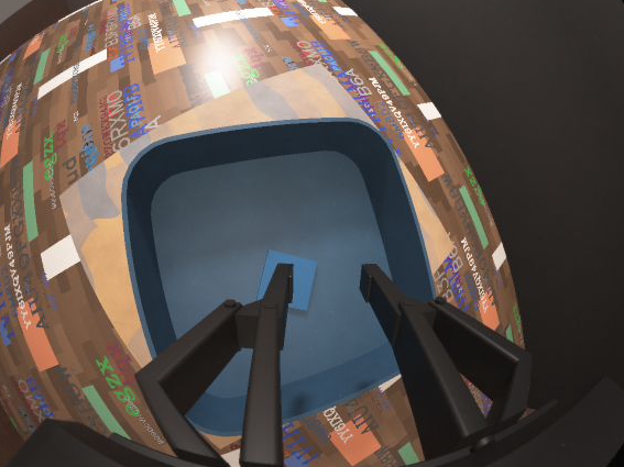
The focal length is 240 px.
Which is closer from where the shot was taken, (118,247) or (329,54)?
(118,247)

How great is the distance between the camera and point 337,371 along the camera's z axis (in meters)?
0.212

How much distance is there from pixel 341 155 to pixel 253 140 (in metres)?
0.111

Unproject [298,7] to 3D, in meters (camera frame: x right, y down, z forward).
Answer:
(-0.019, -0.425, 0.316)

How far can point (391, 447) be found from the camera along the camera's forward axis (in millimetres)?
229

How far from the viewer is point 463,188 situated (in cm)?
33.7

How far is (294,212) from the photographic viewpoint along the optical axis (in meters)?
0.240

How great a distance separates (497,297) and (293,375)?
0.361m

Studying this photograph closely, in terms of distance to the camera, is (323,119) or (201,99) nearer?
(323,119)

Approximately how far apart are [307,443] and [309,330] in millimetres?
144

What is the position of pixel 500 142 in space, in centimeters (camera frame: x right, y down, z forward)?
(40.5, -18.8, 38.5)

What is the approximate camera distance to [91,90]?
0.186 meters

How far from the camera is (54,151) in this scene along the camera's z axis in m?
0.163

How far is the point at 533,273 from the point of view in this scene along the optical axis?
416mm

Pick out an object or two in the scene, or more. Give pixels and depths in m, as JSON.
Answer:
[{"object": "tile", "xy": [300, 277], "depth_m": 0.226}, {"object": "bin", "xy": [284, 204], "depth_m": 0.238}]

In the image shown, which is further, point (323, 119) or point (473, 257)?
point (473, 257)

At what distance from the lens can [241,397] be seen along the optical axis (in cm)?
19.0

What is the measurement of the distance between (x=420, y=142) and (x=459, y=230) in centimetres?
14.2
